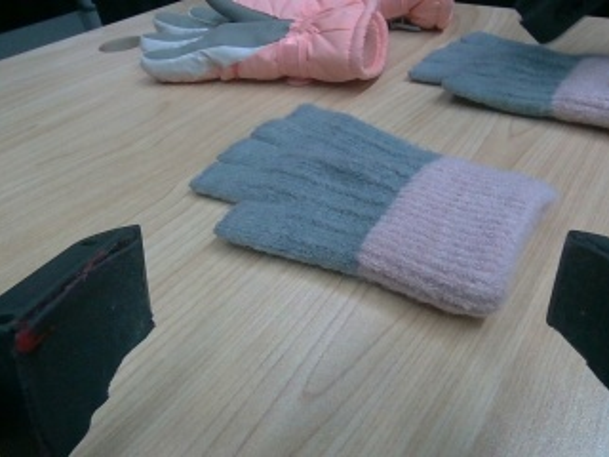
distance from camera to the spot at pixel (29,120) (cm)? 30.7
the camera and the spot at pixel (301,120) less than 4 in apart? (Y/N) N
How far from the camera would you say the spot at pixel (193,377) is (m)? 0.138
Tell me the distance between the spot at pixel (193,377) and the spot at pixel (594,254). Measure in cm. 12.0
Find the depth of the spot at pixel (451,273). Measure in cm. 14.1
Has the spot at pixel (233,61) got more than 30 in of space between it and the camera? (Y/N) N
